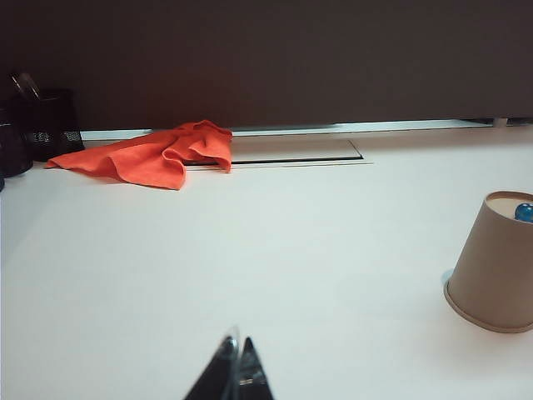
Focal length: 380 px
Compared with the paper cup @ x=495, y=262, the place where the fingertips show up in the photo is lower.
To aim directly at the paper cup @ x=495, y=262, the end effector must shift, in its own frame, down.
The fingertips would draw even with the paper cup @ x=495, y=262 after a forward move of 16.6 cm.
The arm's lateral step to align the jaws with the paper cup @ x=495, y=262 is 17.6 cm to the right.
